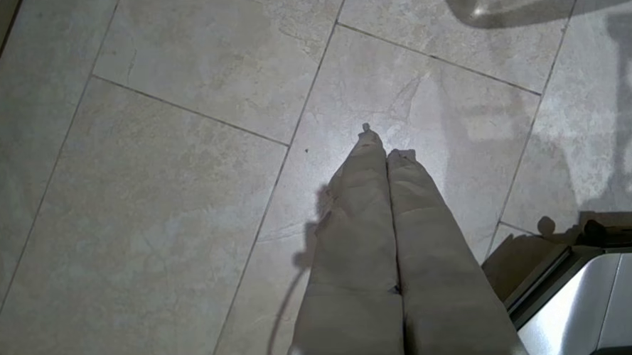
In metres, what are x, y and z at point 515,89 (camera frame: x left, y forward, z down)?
(-0.307, 0.696, -0.137)

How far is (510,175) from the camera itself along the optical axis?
0.69 m

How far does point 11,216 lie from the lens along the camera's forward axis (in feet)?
2.48

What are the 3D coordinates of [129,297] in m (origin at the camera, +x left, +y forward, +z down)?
(0.290, 0.734, 0.186)

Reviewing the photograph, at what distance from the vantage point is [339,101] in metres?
0.72

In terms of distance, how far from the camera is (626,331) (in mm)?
427

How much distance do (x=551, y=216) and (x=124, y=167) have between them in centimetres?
66.5

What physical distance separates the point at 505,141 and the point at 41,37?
29.55 inches

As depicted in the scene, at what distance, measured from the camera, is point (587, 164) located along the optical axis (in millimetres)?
682

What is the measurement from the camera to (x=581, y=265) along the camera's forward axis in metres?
0.43

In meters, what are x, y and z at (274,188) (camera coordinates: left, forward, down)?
(0.063, 0.721, 0.016)

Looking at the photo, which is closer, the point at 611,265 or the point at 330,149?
the point at 611,265

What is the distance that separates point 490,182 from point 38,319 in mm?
737

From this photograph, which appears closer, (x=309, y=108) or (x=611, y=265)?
(x=611, y=265)

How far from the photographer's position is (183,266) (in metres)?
0.73

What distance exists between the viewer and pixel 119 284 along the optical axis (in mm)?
736

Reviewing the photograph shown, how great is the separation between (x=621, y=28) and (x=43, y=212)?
0.95 m

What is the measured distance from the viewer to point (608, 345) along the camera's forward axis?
0.43 meters

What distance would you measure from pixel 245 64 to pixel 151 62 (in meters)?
0.15

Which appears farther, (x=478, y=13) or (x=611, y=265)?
(x=478, y=13)

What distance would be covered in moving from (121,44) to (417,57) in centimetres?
46.8
